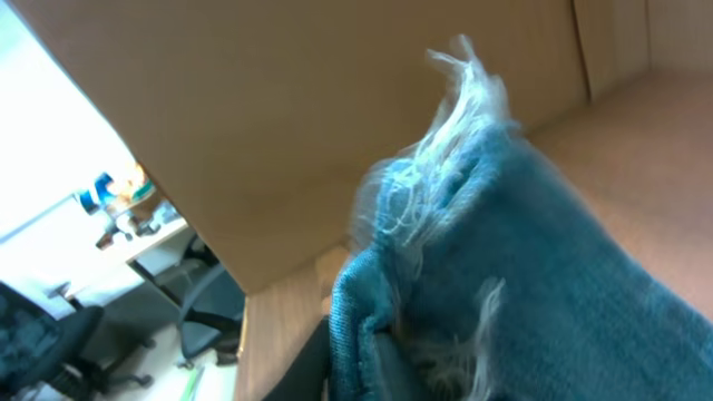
The point at x=48, y=342 and the point at x=266, y=183 differ in depth, and the closer of them is the point at x=266, y=183.
From the point at x=266, y=183 to the point at x=342, y=106 it is 163 mm.
Of the point at x=342, y=106 and the point at x=100, y=227, nearest the camera position is the point at x=342, y=106.
In this image, the depth of the point at x=541, y=43 is roughly 545 mm.
The point at x=390, y=21 has a depth from the camera of 492 mm.
Taking depth into account, the point at x=48, y=342 and the point at x=100, y=227 are 711 mm apart.
The estimated distance from the point at x=390, y=21 to the point at x=287, y=127 is 203 mm.
